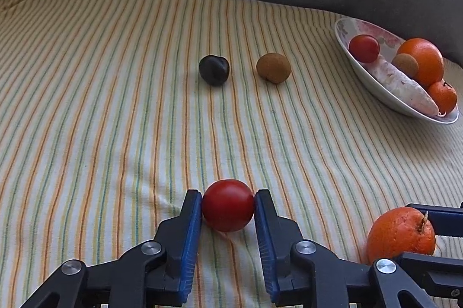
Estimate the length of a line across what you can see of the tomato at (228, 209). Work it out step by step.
Real span ≈ 2.5 cm
Endpoints: (228, 179), (228, 233)
Apparent span = 233 - 179 = 54 px
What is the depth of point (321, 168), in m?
0.17
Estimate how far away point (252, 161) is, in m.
0.16
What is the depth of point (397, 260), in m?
0.09
